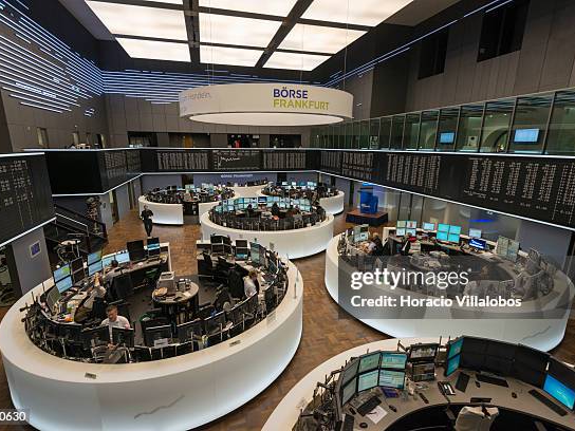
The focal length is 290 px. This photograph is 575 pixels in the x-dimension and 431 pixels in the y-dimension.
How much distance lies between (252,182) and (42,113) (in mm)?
11684

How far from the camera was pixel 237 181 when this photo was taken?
69.9 feet

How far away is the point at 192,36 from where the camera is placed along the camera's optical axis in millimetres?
11430

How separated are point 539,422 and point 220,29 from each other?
494 inches

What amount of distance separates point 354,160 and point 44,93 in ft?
44.1

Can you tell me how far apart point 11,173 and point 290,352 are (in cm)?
697

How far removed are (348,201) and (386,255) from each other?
435 inches

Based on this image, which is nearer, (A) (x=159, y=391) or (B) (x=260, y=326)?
(A) (x=159, y=391)

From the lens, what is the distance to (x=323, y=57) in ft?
43.4

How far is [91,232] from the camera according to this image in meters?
11.2

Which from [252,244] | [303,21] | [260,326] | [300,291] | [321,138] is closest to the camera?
[260,326]

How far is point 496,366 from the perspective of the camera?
4.12 metres

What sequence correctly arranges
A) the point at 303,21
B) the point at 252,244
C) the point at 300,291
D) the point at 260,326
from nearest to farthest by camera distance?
the point at 260,326 < the point at 300,291 < the point at 252,244 < the point at 303,21

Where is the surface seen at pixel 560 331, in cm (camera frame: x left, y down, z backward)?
(-549, 233, -600)

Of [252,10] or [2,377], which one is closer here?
[2,377]

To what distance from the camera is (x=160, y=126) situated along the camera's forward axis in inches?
774

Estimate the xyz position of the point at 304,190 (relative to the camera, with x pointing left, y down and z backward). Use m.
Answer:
(-1.05, -1.52, -17.86)

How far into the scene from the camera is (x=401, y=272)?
6.46 metres

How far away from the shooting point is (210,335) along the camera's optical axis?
443 centimetres

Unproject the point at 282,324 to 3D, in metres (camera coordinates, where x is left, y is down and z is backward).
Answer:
(0.08, 1.87, -4.99)

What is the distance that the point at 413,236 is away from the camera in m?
9.50

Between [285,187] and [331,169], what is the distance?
316 centimetres

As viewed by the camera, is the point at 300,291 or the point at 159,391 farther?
the point at 300,291
